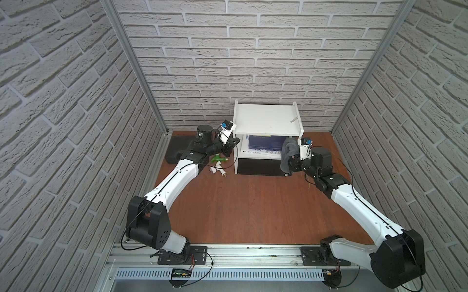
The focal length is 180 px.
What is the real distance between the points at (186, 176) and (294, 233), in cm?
59.0
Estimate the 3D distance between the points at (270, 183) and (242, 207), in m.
0.202
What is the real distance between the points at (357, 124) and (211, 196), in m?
0.920
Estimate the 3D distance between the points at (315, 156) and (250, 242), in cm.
48.5
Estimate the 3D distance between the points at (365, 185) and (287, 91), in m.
0.672
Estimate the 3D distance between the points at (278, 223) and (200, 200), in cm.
40.8
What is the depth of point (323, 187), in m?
0.581
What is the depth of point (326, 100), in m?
1.078
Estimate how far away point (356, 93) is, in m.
0.996
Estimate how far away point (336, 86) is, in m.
1.010
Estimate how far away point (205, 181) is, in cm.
98.5
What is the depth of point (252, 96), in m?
1.058
